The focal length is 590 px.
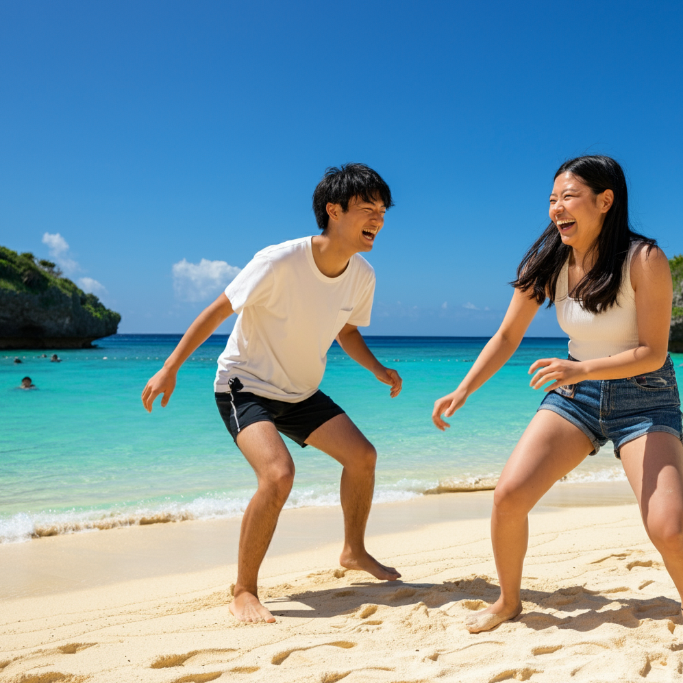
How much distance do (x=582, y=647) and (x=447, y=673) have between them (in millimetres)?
575

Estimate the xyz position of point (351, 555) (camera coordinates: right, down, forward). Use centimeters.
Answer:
(6, 125, 344)

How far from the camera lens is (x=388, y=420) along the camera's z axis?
36.4 ft

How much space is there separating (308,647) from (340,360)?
115ft

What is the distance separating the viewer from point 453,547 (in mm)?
4074

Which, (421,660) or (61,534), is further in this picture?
(61,534)

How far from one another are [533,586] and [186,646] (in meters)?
1.82

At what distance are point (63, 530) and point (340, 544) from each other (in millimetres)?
2181

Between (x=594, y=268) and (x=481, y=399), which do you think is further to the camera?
(x=481, y=399)

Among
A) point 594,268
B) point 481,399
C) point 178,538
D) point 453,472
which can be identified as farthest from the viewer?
point 481,399

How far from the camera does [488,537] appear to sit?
168 inches

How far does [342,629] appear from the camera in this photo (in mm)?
2575

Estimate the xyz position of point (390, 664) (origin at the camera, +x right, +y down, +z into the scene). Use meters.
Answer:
(0.18, 1.20, 2.20)

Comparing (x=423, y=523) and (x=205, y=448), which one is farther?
(x=205, y=448)

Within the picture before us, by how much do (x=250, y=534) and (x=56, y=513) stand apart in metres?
3.07

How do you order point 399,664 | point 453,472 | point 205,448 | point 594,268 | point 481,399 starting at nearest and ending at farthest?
point 399,664, point 594,268, point 453,472, point 205,448, point 481,399

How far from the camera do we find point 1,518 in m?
4.84

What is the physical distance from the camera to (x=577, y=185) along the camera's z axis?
263cm

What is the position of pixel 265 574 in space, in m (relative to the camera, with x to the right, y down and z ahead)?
(-0.47, 1.44, 3.65)

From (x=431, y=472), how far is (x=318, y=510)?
83.8 inches

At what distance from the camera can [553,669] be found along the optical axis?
2139 mm

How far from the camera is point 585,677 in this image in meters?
2.08

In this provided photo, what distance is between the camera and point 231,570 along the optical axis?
12.1 feet
